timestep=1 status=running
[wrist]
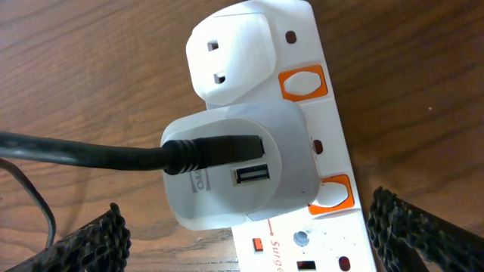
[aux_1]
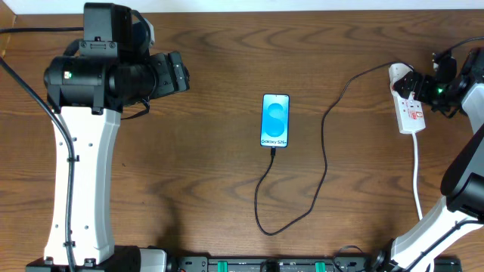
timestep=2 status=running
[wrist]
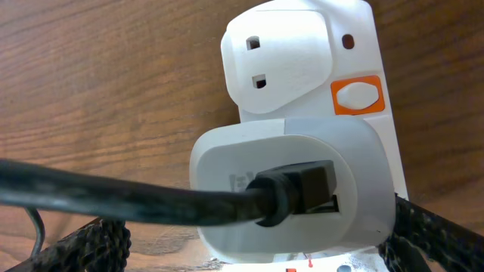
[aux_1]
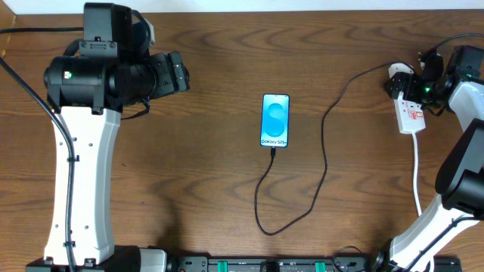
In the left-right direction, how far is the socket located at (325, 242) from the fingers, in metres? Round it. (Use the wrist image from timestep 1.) 0.04 right
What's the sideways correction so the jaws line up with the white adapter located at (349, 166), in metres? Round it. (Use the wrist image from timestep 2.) 0.03 right
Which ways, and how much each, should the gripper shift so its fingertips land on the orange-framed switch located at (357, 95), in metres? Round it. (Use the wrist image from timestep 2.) 0.05 right, 0.04 up, 0.03 forward
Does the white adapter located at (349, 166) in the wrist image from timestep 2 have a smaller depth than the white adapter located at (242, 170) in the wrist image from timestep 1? yes
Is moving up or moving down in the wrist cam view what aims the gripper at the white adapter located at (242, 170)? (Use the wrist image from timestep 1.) up
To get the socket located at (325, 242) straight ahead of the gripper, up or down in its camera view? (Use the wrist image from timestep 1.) down
